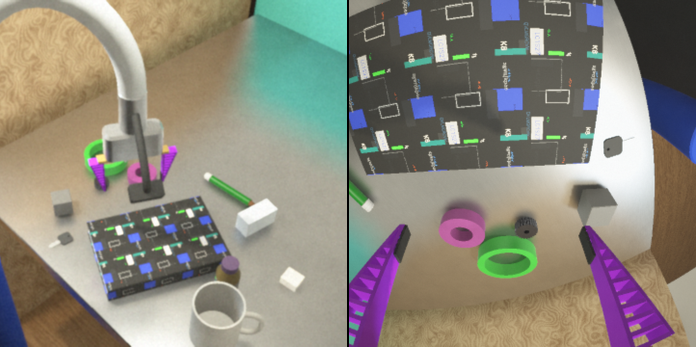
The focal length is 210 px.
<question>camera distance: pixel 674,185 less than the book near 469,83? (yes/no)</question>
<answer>No.</answer>
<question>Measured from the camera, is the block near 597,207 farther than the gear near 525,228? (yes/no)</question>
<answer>No.</answer>
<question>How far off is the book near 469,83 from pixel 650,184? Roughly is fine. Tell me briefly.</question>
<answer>286 mm</answer>
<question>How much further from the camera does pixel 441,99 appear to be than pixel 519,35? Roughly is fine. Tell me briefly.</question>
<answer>21 mm.</answer>
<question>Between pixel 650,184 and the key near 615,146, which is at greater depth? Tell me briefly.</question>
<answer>The more distant is pixel 650,184.</answer>
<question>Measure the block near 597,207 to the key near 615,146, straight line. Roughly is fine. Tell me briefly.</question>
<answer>Close to 77 mm.</answer>
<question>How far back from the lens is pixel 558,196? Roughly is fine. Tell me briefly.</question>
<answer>Roughly 270 mm from the viewpoint.</answer>
